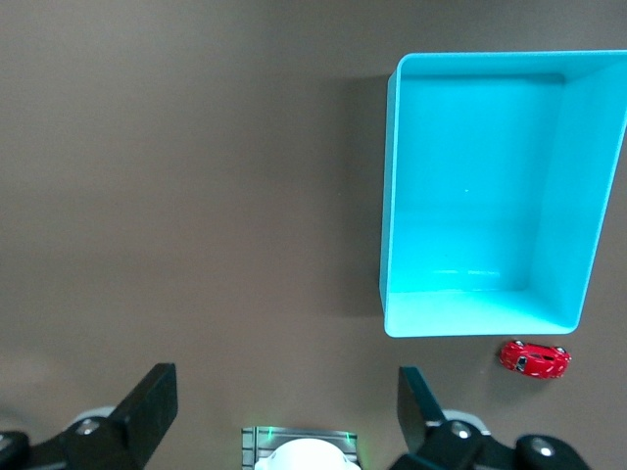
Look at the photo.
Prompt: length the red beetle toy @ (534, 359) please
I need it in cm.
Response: 10.2 centimeters

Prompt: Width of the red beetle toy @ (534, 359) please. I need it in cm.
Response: 4.8 centimeters

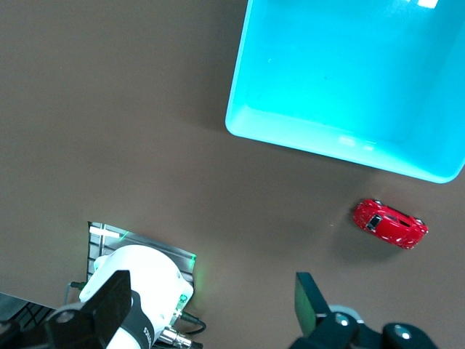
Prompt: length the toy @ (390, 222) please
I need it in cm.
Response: 10.1 centimeters

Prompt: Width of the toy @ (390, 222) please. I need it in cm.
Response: 4.7 centimeters

